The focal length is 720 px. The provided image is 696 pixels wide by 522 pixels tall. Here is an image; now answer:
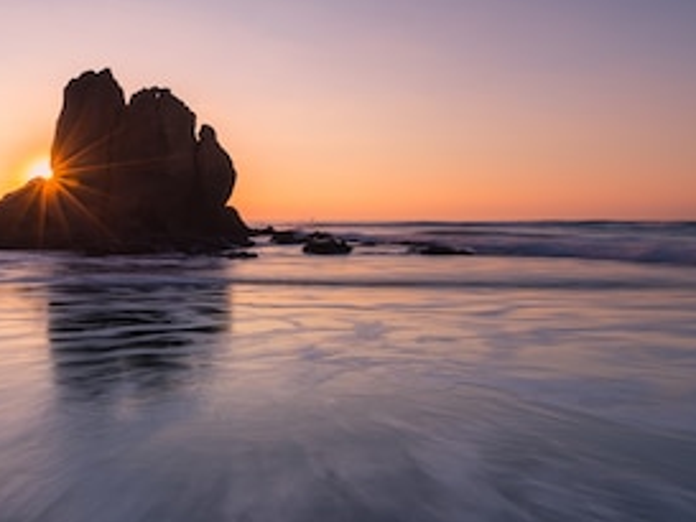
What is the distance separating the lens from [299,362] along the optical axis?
416 inches

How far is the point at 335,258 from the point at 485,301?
23915mm

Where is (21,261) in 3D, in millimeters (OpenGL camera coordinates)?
(-16874, -125, -34781)

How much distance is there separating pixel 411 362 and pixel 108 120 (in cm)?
4586

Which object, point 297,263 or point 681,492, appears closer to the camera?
point 681,492

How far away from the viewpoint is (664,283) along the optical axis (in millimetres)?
27443

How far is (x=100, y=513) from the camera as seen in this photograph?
15.1 ft

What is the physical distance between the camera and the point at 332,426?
7198mm

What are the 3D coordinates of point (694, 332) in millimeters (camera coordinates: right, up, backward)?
(5960, -1198, -15074)

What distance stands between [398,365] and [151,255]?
33.9 meters

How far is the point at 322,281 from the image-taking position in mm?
27334

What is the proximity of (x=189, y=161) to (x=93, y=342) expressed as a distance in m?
42.0

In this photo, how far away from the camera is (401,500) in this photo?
211 inches

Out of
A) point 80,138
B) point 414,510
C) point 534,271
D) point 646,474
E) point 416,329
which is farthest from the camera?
point 80,138

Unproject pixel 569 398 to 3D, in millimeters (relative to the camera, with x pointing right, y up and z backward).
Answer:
(2287, -1471, -8909)

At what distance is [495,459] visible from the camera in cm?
651

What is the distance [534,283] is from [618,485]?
846 inches

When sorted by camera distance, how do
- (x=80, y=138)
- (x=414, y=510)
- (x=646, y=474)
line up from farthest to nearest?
1. (x=80, y=138)
2. (x=646, y=474)
3. (x=414, y=510)

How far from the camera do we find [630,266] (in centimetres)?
3855

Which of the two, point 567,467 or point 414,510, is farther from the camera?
point 567,467

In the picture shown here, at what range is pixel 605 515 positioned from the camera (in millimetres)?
5365

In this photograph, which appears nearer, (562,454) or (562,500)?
(562,500)

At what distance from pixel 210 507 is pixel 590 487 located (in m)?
2.80
